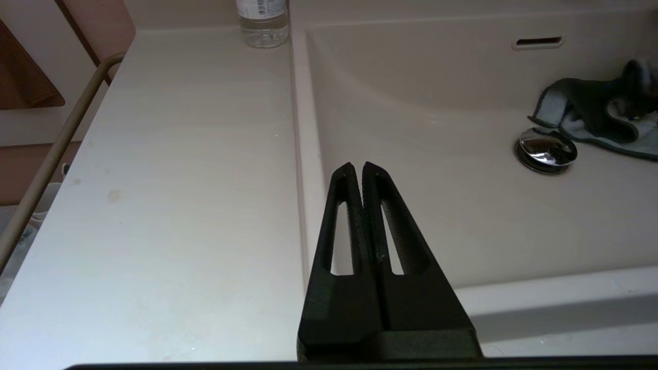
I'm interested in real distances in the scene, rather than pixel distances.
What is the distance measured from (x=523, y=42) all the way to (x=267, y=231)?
0.379m

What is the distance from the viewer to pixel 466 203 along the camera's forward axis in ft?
1.155

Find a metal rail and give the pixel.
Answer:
(52, 154)

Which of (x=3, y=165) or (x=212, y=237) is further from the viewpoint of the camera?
(x=3, y=165)

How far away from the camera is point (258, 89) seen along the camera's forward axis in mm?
430

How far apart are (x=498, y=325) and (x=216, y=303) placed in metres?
0.203

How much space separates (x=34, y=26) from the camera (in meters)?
0.493

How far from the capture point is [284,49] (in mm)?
481

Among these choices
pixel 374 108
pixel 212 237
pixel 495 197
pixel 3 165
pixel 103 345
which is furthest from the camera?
pixel 3 165

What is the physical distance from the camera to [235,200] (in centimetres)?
32.4

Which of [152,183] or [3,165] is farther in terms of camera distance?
[3,165]

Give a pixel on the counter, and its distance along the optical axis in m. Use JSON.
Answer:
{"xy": [180, 180], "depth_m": 0.341}

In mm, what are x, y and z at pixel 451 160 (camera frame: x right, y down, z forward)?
(144, -34, 394)

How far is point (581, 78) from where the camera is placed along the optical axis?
1.407ft

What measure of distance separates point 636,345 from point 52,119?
83.8 centimetres

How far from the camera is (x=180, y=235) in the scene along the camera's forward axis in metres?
0.301

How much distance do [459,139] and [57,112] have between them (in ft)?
2.230

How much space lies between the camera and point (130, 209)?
32.1 centimetres

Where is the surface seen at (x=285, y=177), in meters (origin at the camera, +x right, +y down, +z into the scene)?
(-0.045, -0.013, 0.340)
